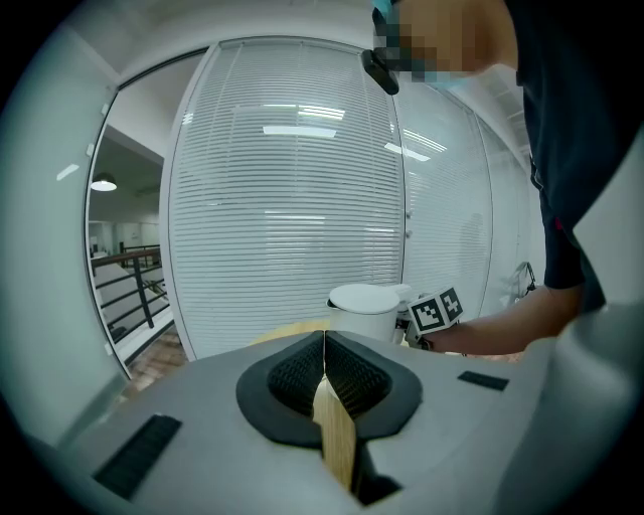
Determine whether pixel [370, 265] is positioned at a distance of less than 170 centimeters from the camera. Yes.
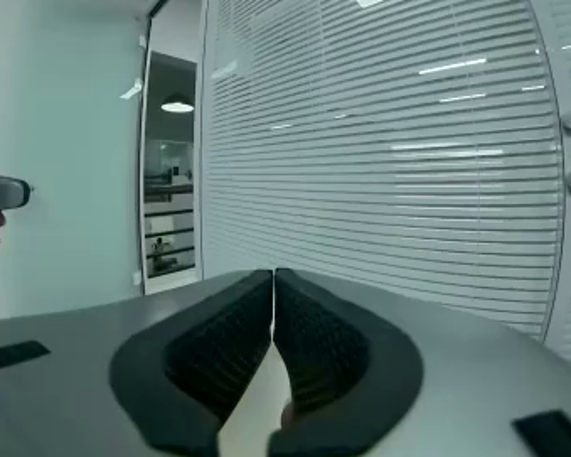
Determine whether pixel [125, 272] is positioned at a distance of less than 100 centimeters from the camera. No.
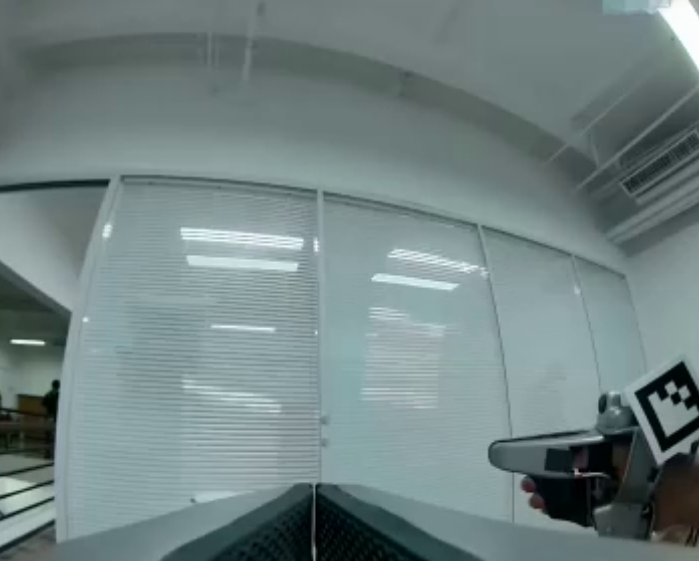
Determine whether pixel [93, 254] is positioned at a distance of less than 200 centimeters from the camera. Yes.
